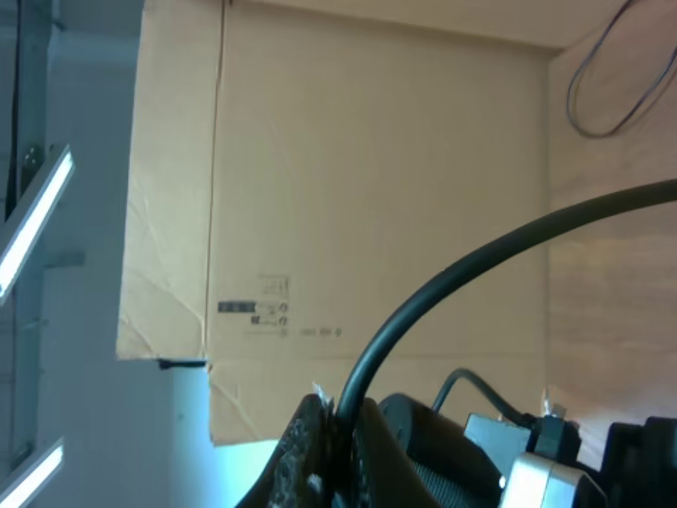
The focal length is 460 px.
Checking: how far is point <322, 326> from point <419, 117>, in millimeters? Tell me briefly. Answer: The Euclidean distance from point <322, 326> to point <419, 117> measures 462mm.
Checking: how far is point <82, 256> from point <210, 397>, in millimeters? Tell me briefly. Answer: The Euclidean distance from point <82, 256> to point <210, 397> measures 3463mm.
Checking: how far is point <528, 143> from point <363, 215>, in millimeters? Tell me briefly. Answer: The Euclidean distance from point <528, 143> to point <363, 215> measures 381mm.
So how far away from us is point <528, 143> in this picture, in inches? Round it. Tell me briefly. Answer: The z-distance from the camera to point <528, 143> is 37in.
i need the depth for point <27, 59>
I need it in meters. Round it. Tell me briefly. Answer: Point <27, 59> lies at roughly 3.47m from the camera.
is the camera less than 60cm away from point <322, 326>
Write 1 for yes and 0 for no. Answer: 0
